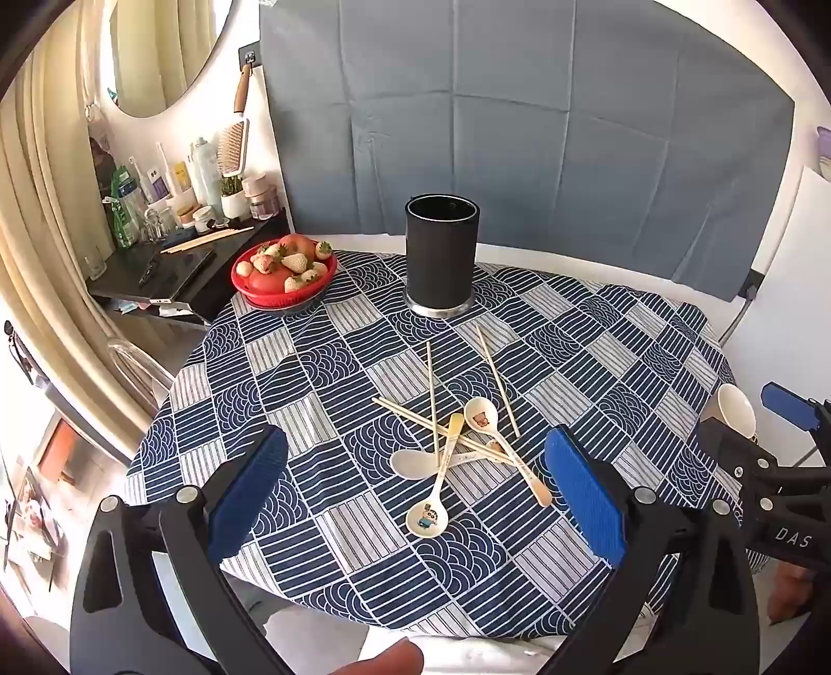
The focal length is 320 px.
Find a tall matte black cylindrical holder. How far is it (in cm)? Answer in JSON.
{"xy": [442, 224], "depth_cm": 39.1}
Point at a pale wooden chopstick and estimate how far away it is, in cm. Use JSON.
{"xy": [488, 357], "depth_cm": 43.3}
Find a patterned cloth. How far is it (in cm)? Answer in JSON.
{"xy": [627, 366], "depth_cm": 41.4}
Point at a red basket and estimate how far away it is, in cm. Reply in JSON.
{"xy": [269, 301], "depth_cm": 43.9}
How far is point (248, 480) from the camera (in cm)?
7.9
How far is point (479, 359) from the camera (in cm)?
43.8
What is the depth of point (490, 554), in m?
0.257
